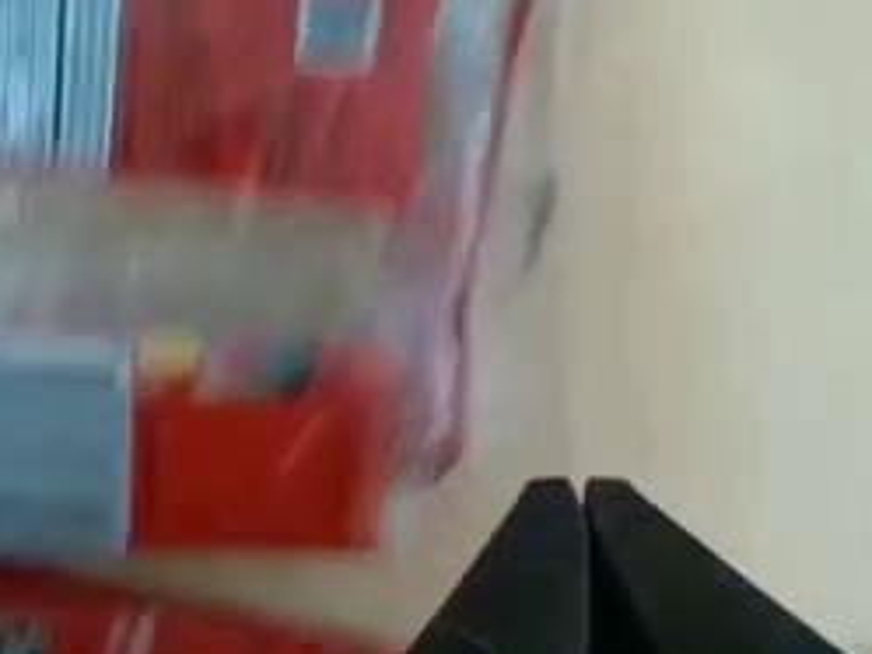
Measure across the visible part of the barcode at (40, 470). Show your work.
Actual size ≈ 3.6 cm
Opposite edges: (39, 556), (44, 342)
Size in pixels = √((44 − 39)² + (556 − 342)²) = 214 px
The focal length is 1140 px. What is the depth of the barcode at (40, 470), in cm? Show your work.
Depth = focal length × actual size / size in pixels = 1140 × 3.6 / 214 = 19.2 cm
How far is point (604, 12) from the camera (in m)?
0.227
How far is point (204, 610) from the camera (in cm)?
21.3
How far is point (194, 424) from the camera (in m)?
0.192
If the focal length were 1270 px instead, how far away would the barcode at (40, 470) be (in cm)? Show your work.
Depth = focal length × actual size / size in pixels = 1270 × 3.6 / 214 = 21.4 cm
